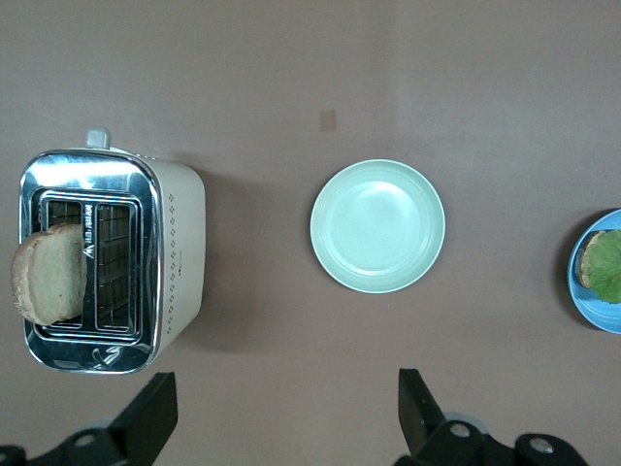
**Question:** Seen in the photo, is the mint-green plate at (x=378, y=213) positioned left or right of the bread slice at (x=49, y=267)?
**Answer:** Right

**Question:** In comparison with the mint-green plate at (x=378, y=213), is the toaster at (x=137, y=204) positioned left or right in the photo?
**Answer:** Left

**Question:** The bread slice at (x=49, y=267) is staying where it is; to get the mint-green plate at (x=378, y=213) there, must it go farther from the camera or closer to it?
**Answer:** Closer

